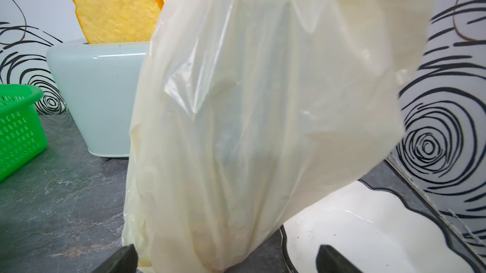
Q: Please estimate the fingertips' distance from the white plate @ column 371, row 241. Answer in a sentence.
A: The distance separating the white plate @ column 371, row 241 from the fingertips is 17.8 cm.
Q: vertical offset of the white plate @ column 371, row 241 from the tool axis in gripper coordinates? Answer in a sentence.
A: The gripper's vertical error to the white plate @ column 371, row 241, expressed in its own frame, is 7.7 cm down.
